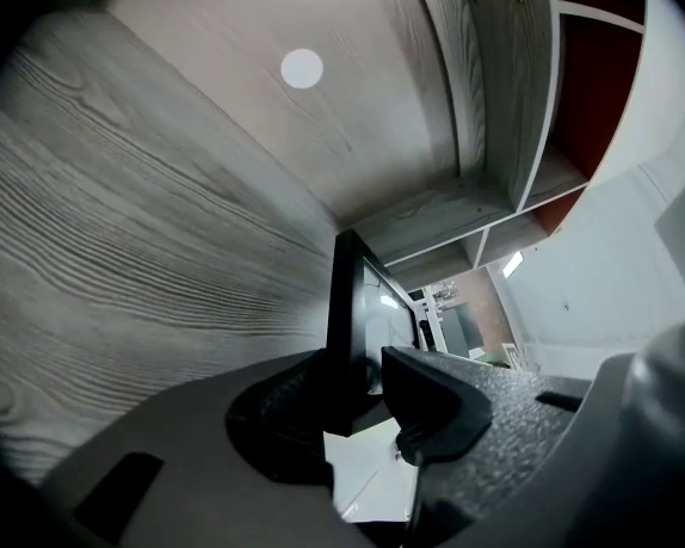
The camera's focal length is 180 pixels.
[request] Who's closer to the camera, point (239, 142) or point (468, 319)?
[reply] Looks like point (239, 142).
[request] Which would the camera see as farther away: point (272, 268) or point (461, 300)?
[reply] Point (461, 300) lies farther out.
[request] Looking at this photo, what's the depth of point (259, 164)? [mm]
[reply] Roughly 204 millimeters from the viewpoint.
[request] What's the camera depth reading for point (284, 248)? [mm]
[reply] 205 millimeters.
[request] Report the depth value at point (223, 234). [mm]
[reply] Close to 140 millimeters.
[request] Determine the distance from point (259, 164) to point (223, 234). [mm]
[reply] They're about 128 millimeters apart.
